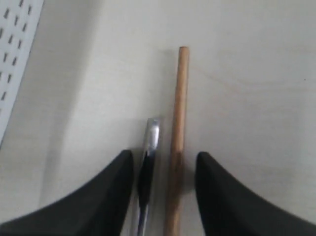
The estimated depth of the point at <174, 14> from the camera is 5.0 inches.
The camera depth at the knife at <152, 135> is 4.9 inches.
The point at <52, 127> sits 5.0 inches from the camera.
The distance from the camera to the point at <246, 84> is 4.9 inches.
